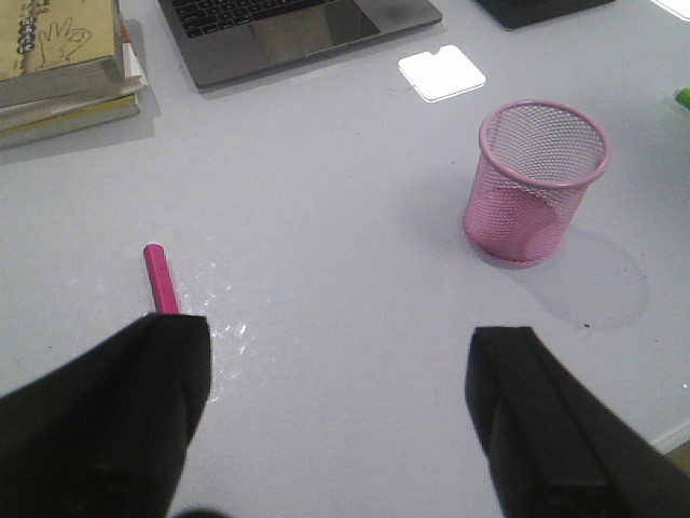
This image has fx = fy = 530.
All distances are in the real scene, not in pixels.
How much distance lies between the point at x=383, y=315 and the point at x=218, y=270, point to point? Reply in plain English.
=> Measured point to point, the point at x=383, y=315 and the point at x=218, y=270 are 6 inches apart.
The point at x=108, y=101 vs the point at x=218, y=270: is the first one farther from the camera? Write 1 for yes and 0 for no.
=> 1
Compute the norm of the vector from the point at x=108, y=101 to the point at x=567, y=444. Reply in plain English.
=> Going straight from the point at x=108, y=101 to the point at x=567, y=444 covers 22 inches.
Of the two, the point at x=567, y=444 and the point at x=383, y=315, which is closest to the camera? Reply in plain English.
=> Between the point at x=567, y=444 and the point at x=383, y=315, the one more in the foreground is the point at x=567, y=444.
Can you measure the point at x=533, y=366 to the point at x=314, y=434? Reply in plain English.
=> The point at x=533, y=366 and the point at x=314, y=434 are 11 inches apart.
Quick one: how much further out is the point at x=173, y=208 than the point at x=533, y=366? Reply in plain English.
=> Relative to the point at x=533, y=366, the point at x=173, y=208 is further back by 15 inches.
